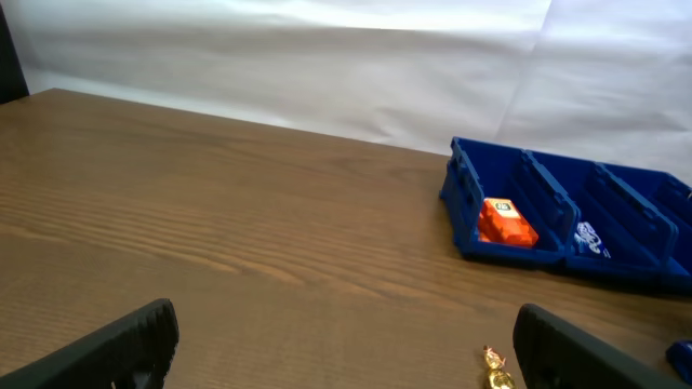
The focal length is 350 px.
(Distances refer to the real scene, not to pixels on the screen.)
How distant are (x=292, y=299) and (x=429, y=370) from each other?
0.408 ft

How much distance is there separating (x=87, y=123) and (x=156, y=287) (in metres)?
0.384

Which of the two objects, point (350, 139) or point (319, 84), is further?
point (350, 139)

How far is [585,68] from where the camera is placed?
20.39 inches

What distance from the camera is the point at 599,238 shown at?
0.428 meters

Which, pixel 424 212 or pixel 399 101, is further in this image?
pixel 399 101

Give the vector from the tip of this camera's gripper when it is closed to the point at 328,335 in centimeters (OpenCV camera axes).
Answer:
(-0.8, 7.7, 18.4)

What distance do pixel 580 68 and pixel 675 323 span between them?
1.189ft

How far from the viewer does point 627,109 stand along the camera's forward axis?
542mm

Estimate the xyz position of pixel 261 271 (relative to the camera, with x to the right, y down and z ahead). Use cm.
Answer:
(-7.2, 7.2, 32.9)

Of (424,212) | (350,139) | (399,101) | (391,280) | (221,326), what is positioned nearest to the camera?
(221,326)

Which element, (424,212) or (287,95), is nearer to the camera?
(424,212)

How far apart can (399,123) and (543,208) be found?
0.897 ft

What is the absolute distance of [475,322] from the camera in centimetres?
31.2

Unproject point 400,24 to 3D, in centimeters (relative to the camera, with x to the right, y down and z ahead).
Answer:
(9.2, -25.3, 51.5)

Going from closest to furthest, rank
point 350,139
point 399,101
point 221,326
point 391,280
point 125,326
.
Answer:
1. point 125,326
2. point 221,326
3. point 391,280
4. point 399,101
5. point 350,139

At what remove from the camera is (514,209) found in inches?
15.43

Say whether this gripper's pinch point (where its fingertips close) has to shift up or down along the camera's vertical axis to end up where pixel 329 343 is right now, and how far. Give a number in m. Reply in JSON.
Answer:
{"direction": "down", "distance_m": 0.080}

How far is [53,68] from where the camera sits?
0.623 m

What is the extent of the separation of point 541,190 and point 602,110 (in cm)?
26.5

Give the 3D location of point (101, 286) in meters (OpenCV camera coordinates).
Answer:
(-0.198, 0.076, 0.290)

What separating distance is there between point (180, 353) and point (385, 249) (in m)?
0.218

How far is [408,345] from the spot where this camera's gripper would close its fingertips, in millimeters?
213

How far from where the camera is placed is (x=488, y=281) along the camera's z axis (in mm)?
360

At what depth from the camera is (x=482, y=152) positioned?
46.9 centimetres

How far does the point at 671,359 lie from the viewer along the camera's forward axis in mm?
301

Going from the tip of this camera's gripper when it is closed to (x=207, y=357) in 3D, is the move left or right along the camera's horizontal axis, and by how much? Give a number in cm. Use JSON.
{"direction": "left", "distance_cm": 9.5}
